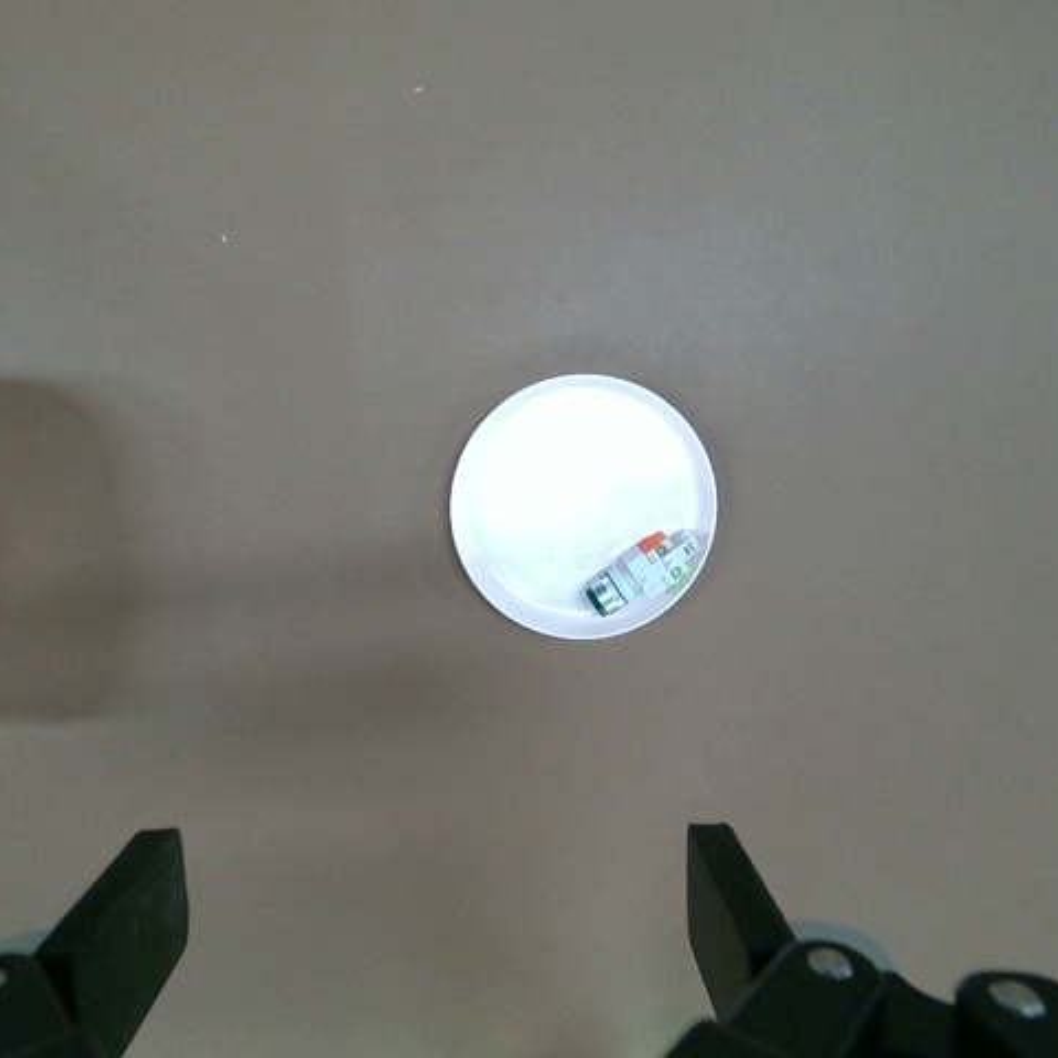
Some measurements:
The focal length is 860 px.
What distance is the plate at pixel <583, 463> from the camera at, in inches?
roughly 23.6 inches
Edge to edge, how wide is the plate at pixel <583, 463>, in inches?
roughly 7.3 inches
